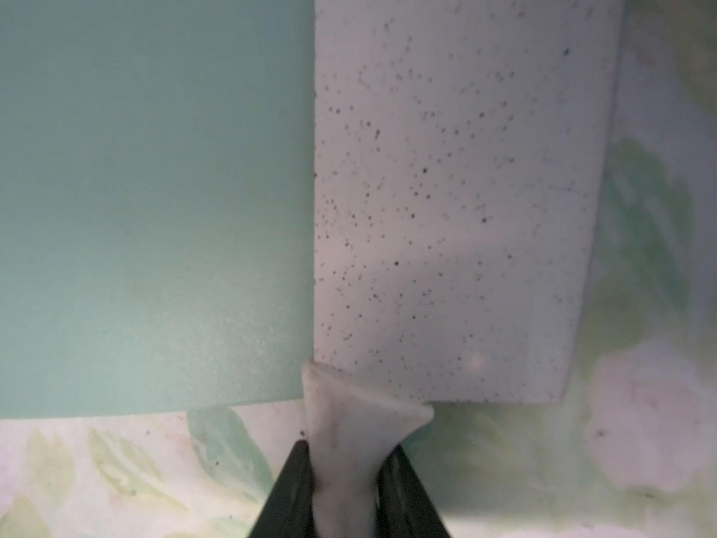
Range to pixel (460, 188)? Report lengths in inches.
3.2
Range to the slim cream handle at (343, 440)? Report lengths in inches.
3.1
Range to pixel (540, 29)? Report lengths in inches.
3.0
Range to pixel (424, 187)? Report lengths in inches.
3.2
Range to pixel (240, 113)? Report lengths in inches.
3.1
